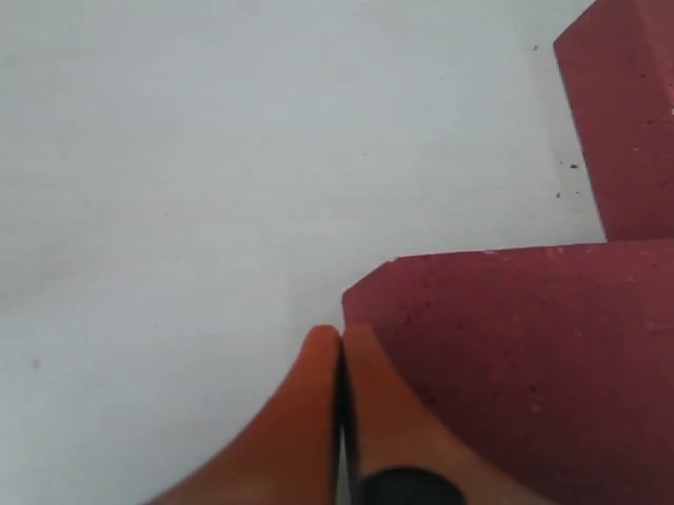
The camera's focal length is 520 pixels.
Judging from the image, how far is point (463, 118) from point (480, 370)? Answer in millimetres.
133 mm
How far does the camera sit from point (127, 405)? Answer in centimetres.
16.1 cm
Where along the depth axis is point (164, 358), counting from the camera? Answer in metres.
0.168 m
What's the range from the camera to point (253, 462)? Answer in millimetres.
67 mm
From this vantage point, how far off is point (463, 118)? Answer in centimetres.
24.0 cm
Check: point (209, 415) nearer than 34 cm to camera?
yes
